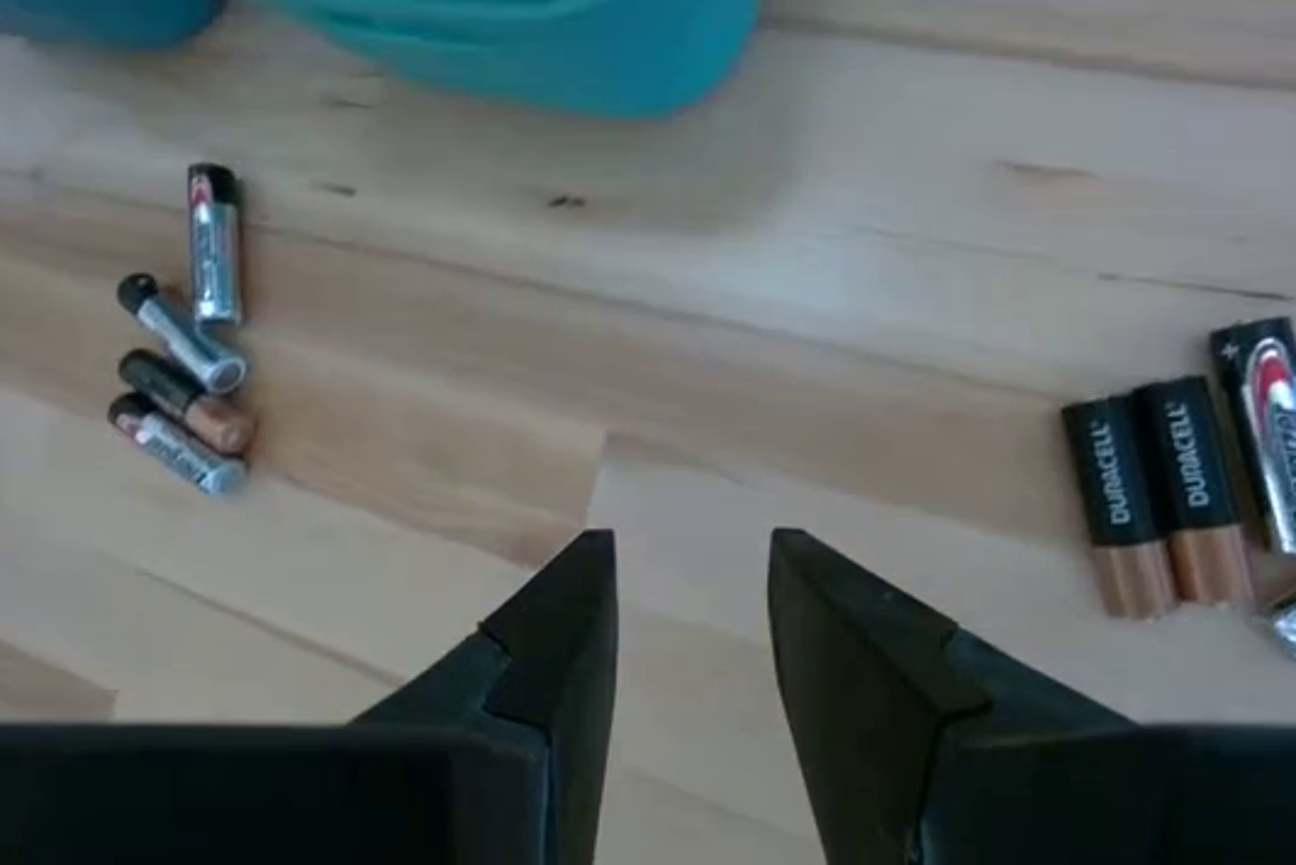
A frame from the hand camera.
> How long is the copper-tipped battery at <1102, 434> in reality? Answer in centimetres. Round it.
About 5 centimetres.
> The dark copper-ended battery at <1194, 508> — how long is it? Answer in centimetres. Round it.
About 5 centimetres.
